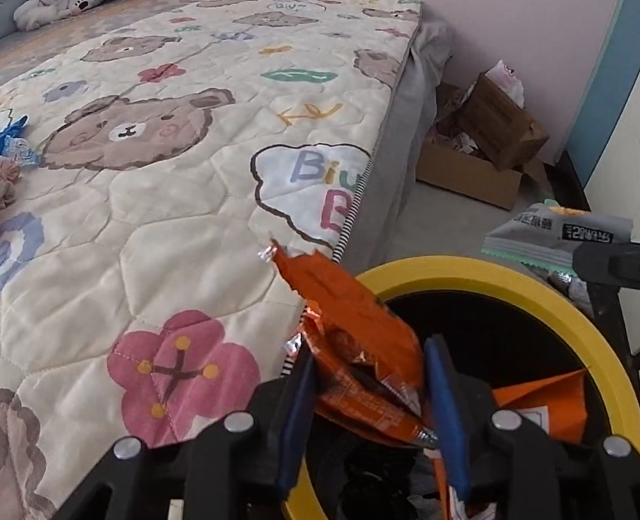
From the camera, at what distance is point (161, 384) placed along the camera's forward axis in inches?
7.26

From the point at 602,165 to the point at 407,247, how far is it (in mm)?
765

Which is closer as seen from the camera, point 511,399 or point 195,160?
point 511,399

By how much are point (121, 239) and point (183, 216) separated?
0.051 m

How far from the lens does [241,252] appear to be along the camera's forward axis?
25.5cm

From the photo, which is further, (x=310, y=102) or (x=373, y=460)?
(x=310, y=102)

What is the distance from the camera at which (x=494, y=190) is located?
1276mm

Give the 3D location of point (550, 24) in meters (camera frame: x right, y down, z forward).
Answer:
(0.878, -0.949, 1.070)

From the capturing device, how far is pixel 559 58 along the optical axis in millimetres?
1144

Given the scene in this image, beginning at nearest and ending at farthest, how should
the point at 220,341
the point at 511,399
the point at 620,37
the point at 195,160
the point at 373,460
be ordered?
the point at 511,399
the point at 220,341
the point at 195,160
the point at 373,460
the point at 620,37

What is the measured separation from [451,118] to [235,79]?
3.581ft

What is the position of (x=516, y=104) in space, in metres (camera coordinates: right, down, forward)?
(0.666, -0.545, 1.101)

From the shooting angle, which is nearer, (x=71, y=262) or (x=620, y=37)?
(x=71, y=262)

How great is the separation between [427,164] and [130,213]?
1.234m

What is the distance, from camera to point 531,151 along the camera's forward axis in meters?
1.238

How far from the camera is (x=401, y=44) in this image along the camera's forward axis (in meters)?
0.734

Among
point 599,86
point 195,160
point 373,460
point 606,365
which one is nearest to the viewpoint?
point 606,365

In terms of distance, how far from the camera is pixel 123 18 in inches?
44.88

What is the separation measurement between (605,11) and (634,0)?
0.623 feet

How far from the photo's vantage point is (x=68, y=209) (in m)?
0.266

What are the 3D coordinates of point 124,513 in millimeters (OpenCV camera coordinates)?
(-37, 44, 49)

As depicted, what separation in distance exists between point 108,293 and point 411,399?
0.195m

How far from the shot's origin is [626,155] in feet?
2.729
